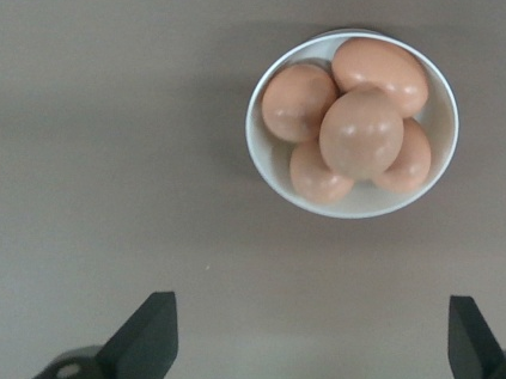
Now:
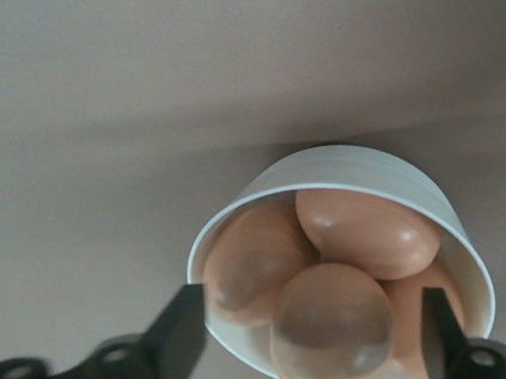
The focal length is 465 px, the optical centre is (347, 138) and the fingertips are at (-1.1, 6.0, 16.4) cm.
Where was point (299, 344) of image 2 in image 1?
[344, 146]
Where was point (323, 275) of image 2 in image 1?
[360, 97]
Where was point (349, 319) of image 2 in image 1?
[383, 129]
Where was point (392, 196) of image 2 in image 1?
[410, 51]
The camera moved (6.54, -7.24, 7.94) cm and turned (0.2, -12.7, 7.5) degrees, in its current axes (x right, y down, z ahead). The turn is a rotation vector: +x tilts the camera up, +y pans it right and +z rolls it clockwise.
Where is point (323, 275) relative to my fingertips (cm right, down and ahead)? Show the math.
Same point in image 1: (360, 97)
Lens distortion: small
With the camera's turn undone = (360, 97) rotated by (-0.2, 12.7, -7.5) degrees = (460, 89)
Disparity in y = 89 - 275 = -186 px
Pixels from centre = 89 - 138 = -49 px
Depth = (focal length * move down - pixels from centre * move ahead) / disparity = (465 * (-7.24) - (-49) * 7.94) / (-186) = (-3366.6 - (-389.06)) / (-186) = -2977.54 / (-186) = 16.0 cm
Right of the camera = (x - centre x) * depth / focal length = (323 - 347) * 16.0 / 465 = -0.8 cm
Down from the camera = (y - centre y) * depth / focal length = (275 - 138) * 16.0 / 465 = 4.7 cm
From the fingertips = (right, down, depth) - fingertips = (-0.8, 4.7, 16.0) - (-1.1, 6.0, 16.4) = (0.3, -1.3, -0.4) cm
Between the fingers? maybe
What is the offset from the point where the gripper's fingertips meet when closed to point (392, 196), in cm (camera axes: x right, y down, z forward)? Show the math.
Same point in image 1: (410, 51)
Lens distortion: small
With the camera's turn undone = (410, 51) rotated by (-0.2, 12.7, -7.5) degrees = (507, 33)
Disparity in y = 33 - 196 = -163 px
Pixels from centre = 33 - 138 = -105 px
Depth = (focal length * move down - pixels from centre * move ahead) / disparity = (465 * (-7.24) - (-105) * 7.94) / (-163) = (-3366.6 - (-833.7)) / (-163) = -2532.9 / (-163) = 15.5 cm
Right of the camera = (x - centre x) * depth / focal length = (392 - 347) * 15.5 / 465 = 1.5 cm
Down from the camera = (y - centre y) * depth / focal length = (196 - 138) * 15.5 / 465 = 1.9 cm
From the fingertips = (right, down, depth) - fingertips = (1.5, 1.9, 15.5) - (-1.1, 6.0, 16.4) = (2.6, -4.1, -0.9) cm
Between the fingers? no
